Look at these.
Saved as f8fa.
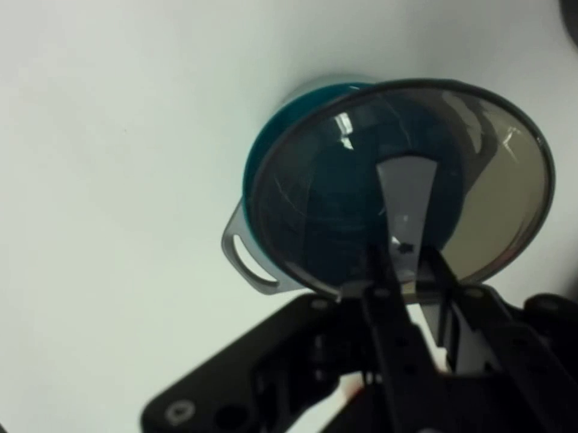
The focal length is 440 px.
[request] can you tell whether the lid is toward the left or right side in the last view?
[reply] Right.
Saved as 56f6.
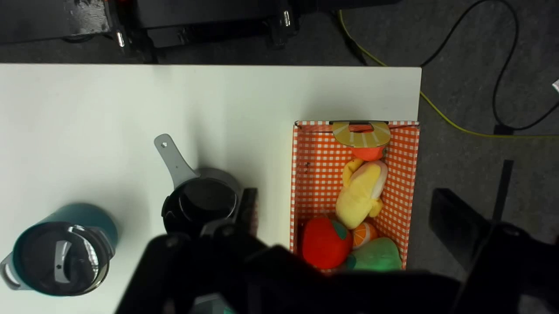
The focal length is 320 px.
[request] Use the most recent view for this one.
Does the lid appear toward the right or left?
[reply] Left.
